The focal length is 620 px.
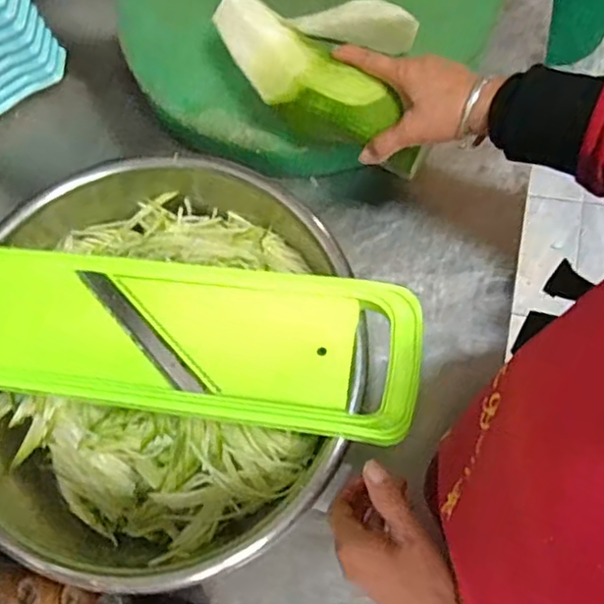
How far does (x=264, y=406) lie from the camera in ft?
1.493

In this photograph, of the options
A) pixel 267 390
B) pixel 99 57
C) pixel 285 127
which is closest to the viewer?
pixel 267 390

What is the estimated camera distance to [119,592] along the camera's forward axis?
444 mm

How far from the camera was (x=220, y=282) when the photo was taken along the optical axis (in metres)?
0.493

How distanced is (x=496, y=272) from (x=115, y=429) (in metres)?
0.403

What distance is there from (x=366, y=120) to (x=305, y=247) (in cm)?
12.3

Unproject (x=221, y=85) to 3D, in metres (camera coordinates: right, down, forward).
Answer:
(-0.087, -0.223, 0.672)

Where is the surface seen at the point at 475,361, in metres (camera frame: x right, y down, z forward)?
(0.168, 0.061, 0.612)

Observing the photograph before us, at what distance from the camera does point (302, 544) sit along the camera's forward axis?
56.3 centimetres

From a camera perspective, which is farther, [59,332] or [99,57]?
[99,57]

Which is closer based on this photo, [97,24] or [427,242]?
[427,242]

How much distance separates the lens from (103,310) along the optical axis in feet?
1.636

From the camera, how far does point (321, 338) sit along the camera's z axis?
1.547 feet

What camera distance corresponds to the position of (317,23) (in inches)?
26.52

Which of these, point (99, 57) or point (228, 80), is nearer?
point (228, 80)

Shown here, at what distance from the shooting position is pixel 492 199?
672 millimetres

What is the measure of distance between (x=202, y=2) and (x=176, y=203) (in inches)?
10.36

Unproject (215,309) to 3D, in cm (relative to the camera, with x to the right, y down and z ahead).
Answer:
(-7.0, 0.8, 48.8)

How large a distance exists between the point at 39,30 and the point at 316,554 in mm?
620

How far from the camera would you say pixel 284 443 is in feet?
1.659

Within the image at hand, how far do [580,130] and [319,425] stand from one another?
0.295m

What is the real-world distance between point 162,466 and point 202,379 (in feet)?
0.403

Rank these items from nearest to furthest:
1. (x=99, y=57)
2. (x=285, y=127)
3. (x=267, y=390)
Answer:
1. (x=267, y=390)
2. (x=285, y=127)
3. (x=99, y=57)
